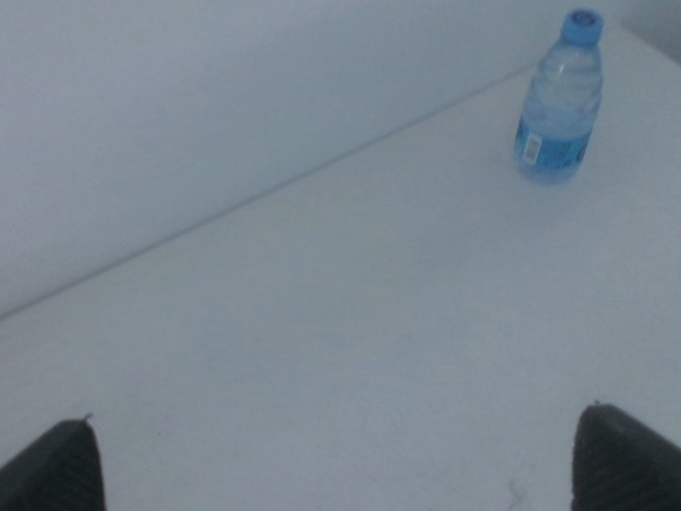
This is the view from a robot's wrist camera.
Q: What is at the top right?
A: A plastic water bottle
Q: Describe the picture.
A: A small clear water bottle with a blue cap and label stands on a plain white surface near a pale wall, with two dark gripper fingers at the bottom corners.
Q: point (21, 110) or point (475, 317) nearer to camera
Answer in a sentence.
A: Point (21, 110) is in front.
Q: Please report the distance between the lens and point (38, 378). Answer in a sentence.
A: It's 63.5 cm away.
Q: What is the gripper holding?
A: Nothing
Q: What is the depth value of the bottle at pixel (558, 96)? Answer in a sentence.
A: I'd estimate 68.3 cm.
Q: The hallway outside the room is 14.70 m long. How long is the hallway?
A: 14.70 m
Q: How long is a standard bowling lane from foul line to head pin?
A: It is 60 feet, or about 18.3 metres, long.
